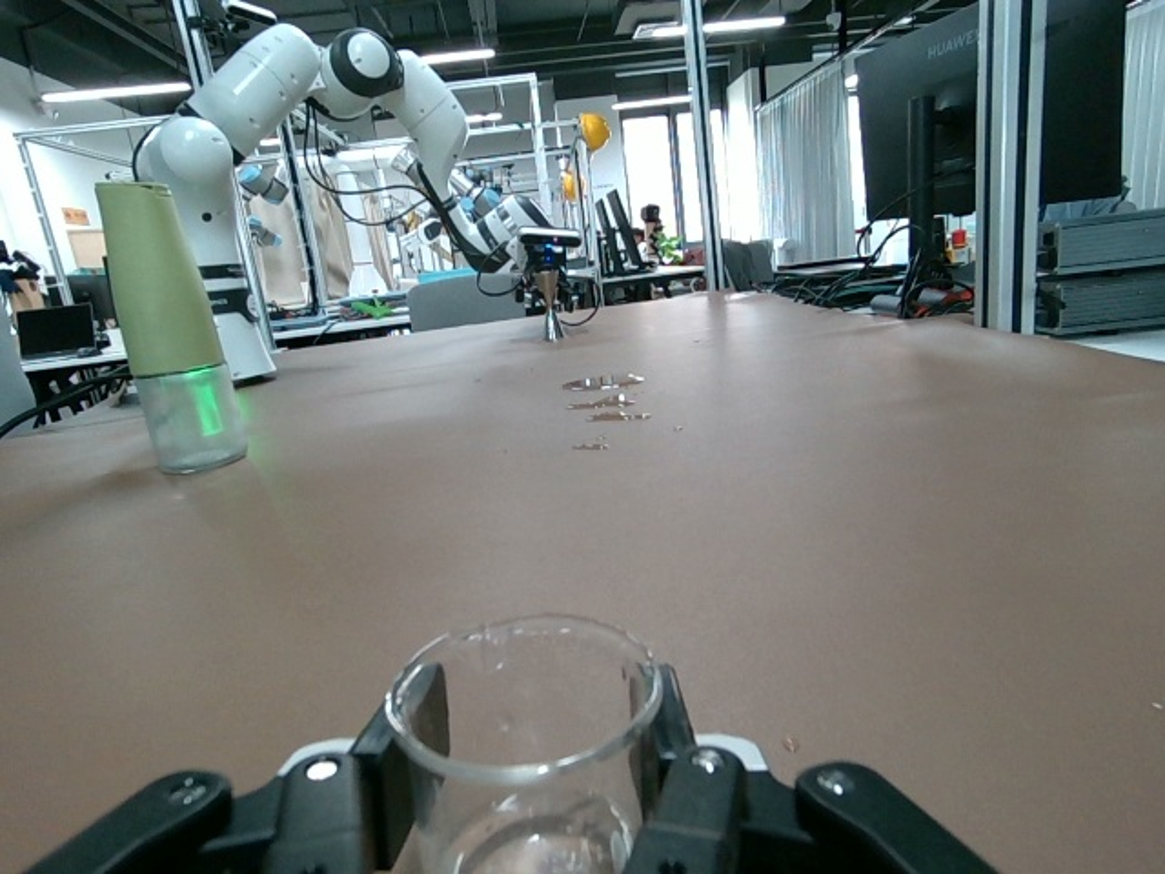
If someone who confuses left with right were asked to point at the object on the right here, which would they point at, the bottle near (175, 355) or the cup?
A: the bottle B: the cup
A
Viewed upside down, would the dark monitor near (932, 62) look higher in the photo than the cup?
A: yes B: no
B
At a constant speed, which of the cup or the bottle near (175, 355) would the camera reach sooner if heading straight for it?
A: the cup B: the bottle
A
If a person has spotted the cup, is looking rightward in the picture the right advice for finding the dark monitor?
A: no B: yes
B
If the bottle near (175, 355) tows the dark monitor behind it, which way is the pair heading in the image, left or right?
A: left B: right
A
